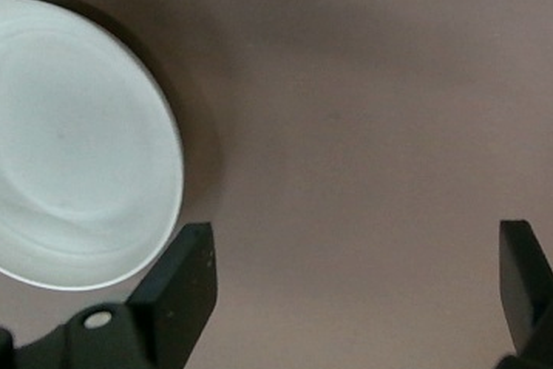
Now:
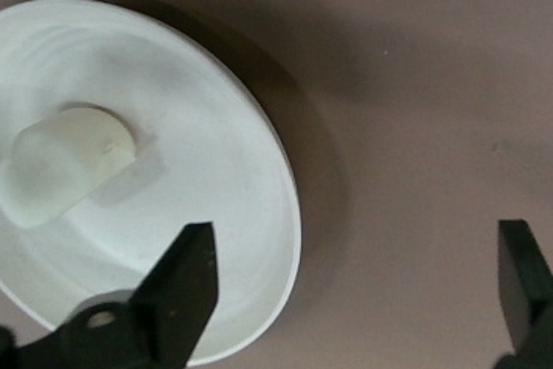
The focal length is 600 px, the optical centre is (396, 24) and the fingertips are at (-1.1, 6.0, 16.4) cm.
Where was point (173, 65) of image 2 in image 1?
[93, 53]
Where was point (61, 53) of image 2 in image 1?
[5, 40]
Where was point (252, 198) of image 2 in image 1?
[150, 157]
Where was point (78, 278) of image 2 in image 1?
[9, 223]
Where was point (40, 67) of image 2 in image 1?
out of view
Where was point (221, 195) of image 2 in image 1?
[127, 154]
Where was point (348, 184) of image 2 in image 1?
[222, 143]
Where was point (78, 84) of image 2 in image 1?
[18, 65]
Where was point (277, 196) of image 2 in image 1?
[169, 156]
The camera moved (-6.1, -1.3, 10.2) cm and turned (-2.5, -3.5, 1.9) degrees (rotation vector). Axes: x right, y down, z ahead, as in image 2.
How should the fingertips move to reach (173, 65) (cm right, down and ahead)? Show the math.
In image 1: (93, 53)
Lens distortion: small, but the point shifts too little to triangulate reliably
Depth by eye ≈ 27.8 cm
Right of the camera = (x - centre x) · depth / focal length = (173 - 396) · 27.8 / 600 = -10.3 cm
Down from the camera = (y - centre y) · depth / focal length = (65 - 24) · 27.8 / 600 = 1.9 cm
Offset = (right, down, depth) - fingertips = (-10.3, 1.9, 27.8) - (-1.1, 6.0, 16.4) = (-9.2, -4.1, 11.4) cm
Between the fingers? no
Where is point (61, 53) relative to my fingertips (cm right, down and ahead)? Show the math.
In image 1: (5, 40)
Lens distortion: small
Without the rotation = (5, 40) rotated by (2.5, 3.5, -1.9) degrees = (56, 26)
Parallax in y = 26 - 53 = -27 px
Pixels from centre = 26 - 24 = 2 px
Depth = (focal length · move down - pixels from centre · move ahead) / parallax = (600 · (-1.3) - 2 · 10.2) / (-27) = (-780 - 20.4) / (-27) = -800.4 / (-27) = 29.6 cm
Right of the camera ≈ -16.7 cm
Down from the camera ≈ 1.5 cm
Offset = (right, down, depth) - fingertips = (-16.7, 1.5, 29.6) - (-1.1, 6.0, 16.4) = (-15.6, -4.5, 13.2) cm
Between the fingers? no
